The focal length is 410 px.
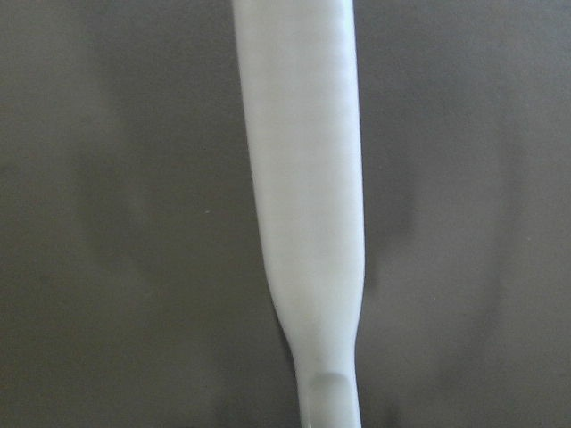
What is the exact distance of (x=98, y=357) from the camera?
0.733ft

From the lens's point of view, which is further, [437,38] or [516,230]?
[516,230]

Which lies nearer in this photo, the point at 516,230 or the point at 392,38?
the point at 392,38

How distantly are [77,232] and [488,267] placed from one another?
0.215 meters

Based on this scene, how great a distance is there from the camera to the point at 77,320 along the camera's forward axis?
8.60 inches

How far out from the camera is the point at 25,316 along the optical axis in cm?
21.7

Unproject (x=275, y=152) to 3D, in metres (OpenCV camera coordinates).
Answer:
(-0.004, -0.024, 0.162)

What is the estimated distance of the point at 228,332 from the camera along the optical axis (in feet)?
0.730

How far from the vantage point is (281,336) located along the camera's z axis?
0.224 meters

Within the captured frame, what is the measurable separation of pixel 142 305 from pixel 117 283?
0.017 meters

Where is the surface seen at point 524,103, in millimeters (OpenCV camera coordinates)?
(116, -53, 202)

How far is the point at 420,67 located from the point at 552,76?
65 mm

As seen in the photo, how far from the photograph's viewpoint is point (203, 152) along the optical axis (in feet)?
0.659

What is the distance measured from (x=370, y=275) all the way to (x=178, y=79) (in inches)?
5.40

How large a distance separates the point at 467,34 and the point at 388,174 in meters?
0.074

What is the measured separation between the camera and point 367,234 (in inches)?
8.43

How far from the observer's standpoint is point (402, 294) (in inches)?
8.76

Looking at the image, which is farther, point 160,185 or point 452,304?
point 452,304

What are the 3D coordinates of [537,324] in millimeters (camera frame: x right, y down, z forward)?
(140, 62, 229)

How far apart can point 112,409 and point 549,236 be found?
256mm

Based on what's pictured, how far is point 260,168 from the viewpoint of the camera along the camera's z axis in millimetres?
168
